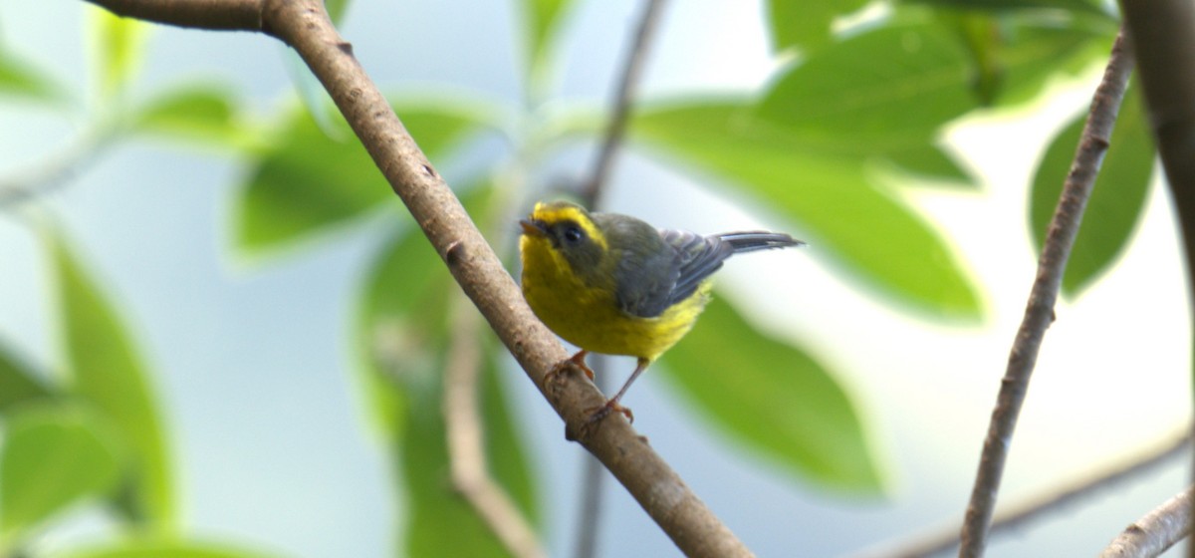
Between the spot at x=1193, y=43 and the small yellow bird, the one that lies farther from the camera is the small yellow bird.
From the lens, the out-of-focus leaf at x=817, y=199 is about 598 millimetres away.
The image puts the spot at x=505, y=449 at a depth of 655 millimetres.
Between the small yellow bird at x=621, y=281 and the out-of-focus leaf at x=817, y=199, the distance is 99 millimetres.
In this image, the depth of the spot at x=104, y=354 is roughly 655 millimetres.
